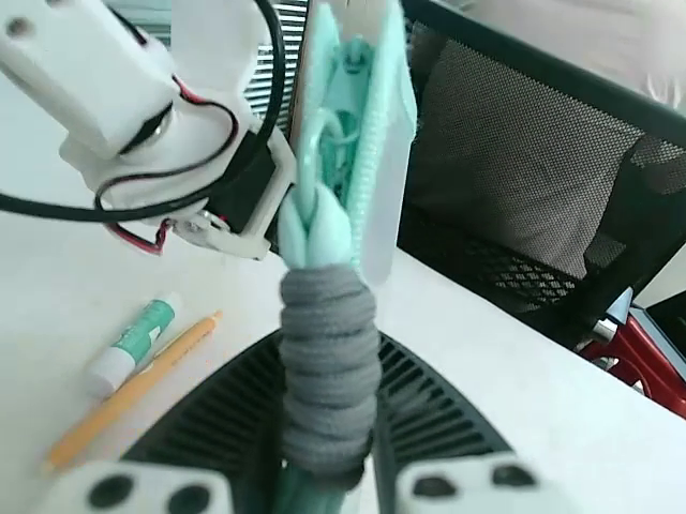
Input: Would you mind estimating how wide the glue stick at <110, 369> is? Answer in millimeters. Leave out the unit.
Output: 19
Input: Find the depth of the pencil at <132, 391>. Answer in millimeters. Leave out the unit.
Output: 284
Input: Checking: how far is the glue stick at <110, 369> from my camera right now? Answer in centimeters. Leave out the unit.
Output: 27.9
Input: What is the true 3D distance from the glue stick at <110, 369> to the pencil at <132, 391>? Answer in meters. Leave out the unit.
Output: 0.018
